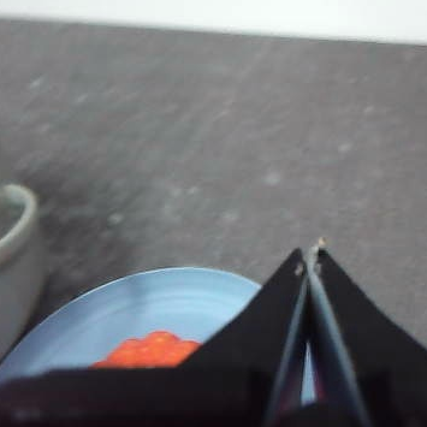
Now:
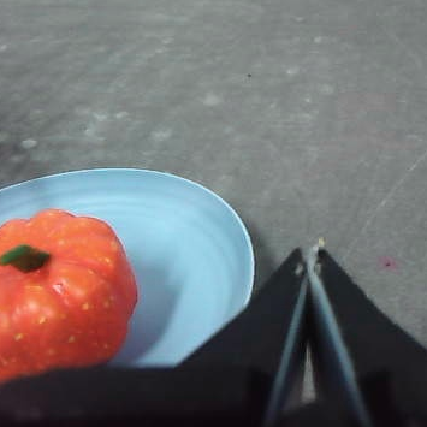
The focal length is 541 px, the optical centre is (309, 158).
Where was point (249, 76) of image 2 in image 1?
[305, 151]
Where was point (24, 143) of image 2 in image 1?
[111, 219]
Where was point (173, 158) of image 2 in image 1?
[242, 244]
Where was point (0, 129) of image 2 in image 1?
[88, 200]
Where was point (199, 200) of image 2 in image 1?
hidden
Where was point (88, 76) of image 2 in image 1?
[161, 140]
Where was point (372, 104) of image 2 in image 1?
[418, 194]
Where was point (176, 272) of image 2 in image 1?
hidden
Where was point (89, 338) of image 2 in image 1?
out of view
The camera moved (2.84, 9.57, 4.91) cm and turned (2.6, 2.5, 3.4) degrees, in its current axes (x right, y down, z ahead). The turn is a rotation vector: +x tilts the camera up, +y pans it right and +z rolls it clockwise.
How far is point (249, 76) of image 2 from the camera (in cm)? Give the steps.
In image 1: (305, 151)
Lens distortion: small
Without the rotation = (305, 151) rotated by (-2.6, -2.5, -3.4) degrees = (282, 177)
Parallax in y = 177 − 76 = 101 px
Pixels from centre = 177 − 158 = 19 px
Depth = (focal length × move down − pixels from centre × move ahead) ÷ parallax = (541 × 9.57 − 19 × 4.91) ÷ 101 = (5177.37 − 93.29) ÷ 101 = 5084.08 ÷ 101 = 50.3 cm
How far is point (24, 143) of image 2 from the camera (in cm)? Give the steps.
In image 1: (111, 219)
Lens distortion: small
Without the rotation = (111, 219) rotated by (-2.6, -2.5, -3.4) degrees = (87, 258)
Parallax in y = 258 − 143 = 115 px
Pixels from centre = 258 − 158 = 100 px
Depth = (focal length × move down − pixels from centre × move ahead) ÷ parallax = (541 × 9.57 − 100 × 4.91) ÷ 115 = (5177.37 − 491) ÷ 115 = 4686.37 ÷ 115 = 40.8 cm
